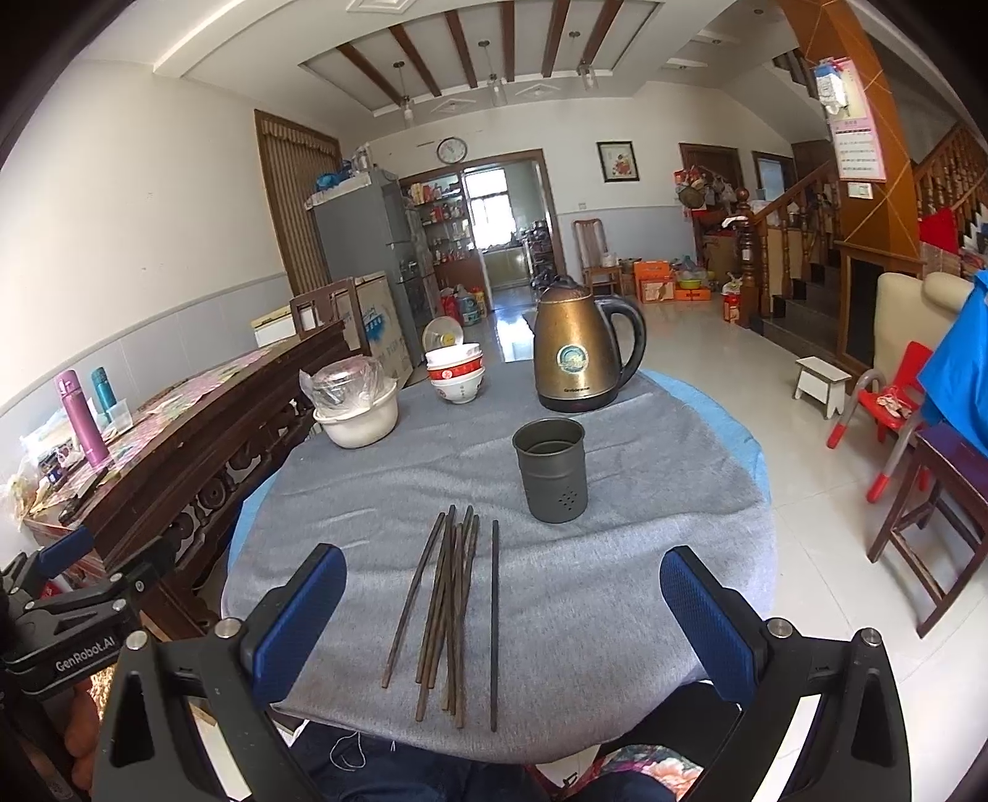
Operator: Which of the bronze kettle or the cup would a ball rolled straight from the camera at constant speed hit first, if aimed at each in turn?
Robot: the cup
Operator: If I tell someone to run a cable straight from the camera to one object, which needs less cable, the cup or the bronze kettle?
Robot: the cup
